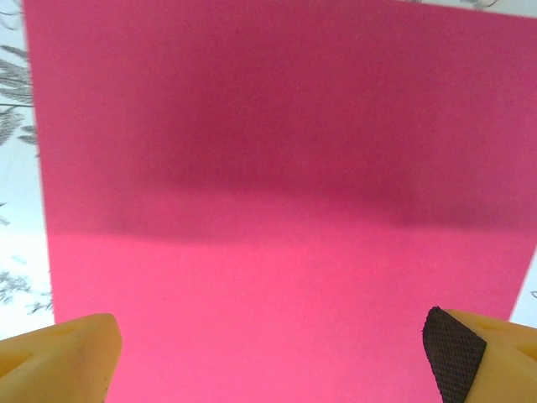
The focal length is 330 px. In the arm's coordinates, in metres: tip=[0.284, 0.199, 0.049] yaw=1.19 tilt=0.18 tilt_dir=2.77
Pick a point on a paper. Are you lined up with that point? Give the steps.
Paper: at (277, 227)
Going straight down, the gripper lands at: (273, 268)
Error right in the picture ~ 0.001 m
Error up in the picture ~ 0.017 m
Picture right, in the arm's axes = (cos(yaw), sin(yaw)) = (cos(1.19), sin(1.19)) = (0.372, 0.928)
Picture up, in the arm's axes = (-sin(yaw), cos(yaw)) = (-0.928, 0.372)
Move = error right * picture right + error up * picture up = 0.001 * (0.372, 0.928) + 0.017 * (-0.928, 0.372) = (-0.015, 0.007) m
Goal = tip + move = (0.284, 0.199) + (-0.015, 0.007) = (0.269, 0.206) m
Length of the move = sqrt((-0.015)**2 + 0.007**2) = 0.017 m
Lined up (within 0.02 m)? 0.017 < 0.02, so yes
